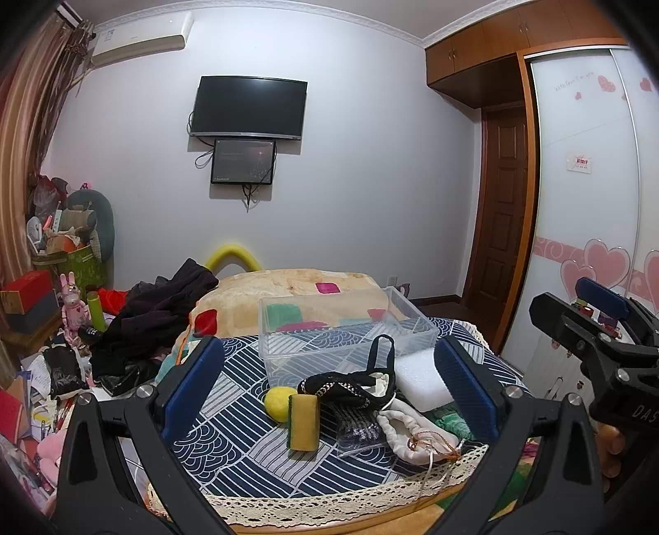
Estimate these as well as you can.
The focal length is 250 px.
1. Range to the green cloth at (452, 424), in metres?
0.22 m.
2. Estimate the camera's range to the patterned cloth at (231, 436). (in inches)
9 in.
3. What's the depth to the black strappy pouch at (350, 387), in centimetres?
24 cm.
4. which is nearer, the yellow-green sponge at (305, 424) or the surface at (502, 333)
The yellow-green sponge at (305, 424).
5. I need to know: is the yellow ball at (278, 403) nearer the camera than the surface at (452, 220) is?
Yep.
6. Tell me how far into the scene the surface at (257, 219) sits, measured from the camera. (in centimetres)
159 cm.
